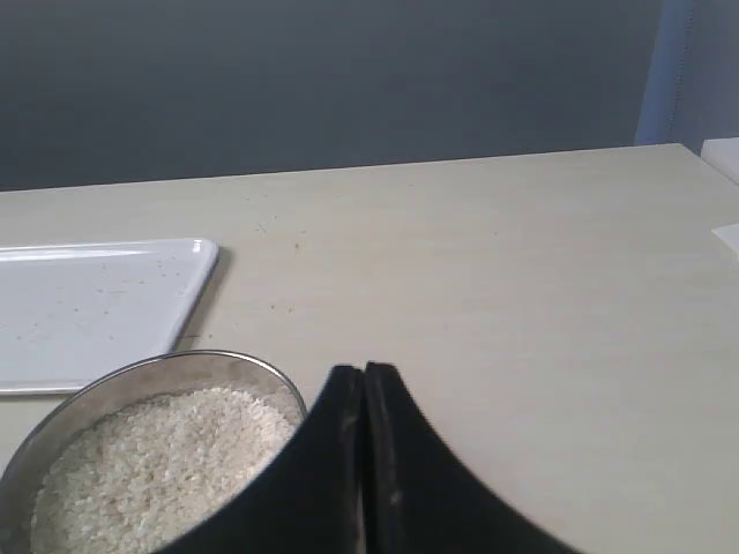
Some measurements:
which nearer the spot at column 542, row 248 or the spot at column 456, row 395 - the spot at column 456, row 395
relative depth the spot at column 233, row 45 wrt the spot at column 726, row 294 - 364 mm
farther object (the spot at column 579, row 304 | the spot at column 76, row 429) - the spot at column 579, row 304
